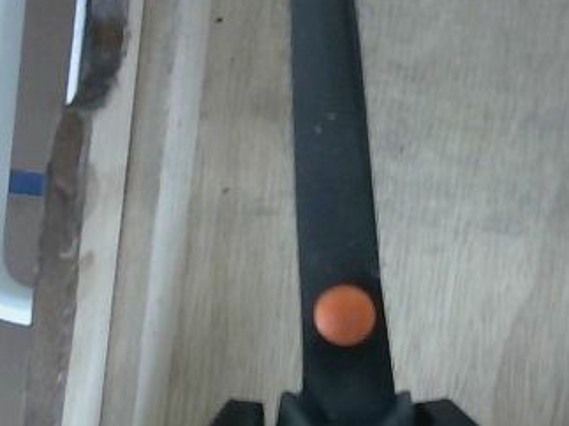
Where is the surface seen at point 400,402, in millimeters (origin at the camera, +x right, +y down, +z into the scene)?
(19, 32, 137)

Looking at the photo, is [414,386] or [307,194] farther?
[414,386]

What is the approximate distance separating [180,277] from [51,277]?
0.058 meters

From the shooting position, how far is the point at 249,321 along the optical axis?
0.247 meters

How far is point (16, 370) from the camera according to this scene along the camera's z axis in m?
0.363

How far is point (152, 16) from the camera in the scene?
208 millimetres

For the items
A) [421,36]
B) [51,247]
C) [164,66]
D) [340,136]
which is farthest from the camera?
[421,36]

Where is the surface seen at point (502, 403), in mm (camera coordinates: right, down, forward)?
(65, 57, 244)

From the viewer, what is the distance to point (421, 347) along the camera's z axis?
0.801 feet

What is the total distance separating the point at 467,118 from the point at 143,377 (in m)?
0.119

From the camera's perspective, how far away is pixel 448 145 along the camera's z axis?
23.8 cm

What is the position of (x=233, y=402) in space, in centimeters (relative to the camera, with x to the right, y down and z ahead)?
(-0.9, 3.2, 13.7)

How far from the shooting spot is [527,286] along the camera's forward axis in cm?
24.1

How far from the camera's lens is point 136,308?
219mm

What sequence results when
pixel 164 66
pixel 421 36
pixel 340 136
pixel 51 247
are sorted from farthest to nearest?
1. pixel 421 36
2. pixel 164 66
3. pixel 51 247
4. pixel 340 136

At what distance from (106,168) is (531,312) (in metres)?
0.130

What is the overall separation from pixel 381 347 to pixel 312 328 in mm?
12

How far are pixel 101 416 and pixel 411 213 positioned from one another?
104 mm

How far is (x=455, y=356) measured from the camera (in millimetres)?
244

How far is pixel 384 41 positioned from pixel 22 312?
0.425ft

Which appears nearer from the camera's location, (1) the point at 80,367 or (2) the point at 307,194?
(2) the point at 307,194

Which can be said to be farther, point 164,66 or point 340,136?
point 164,66

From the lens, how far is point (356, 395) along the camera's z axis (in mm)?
137
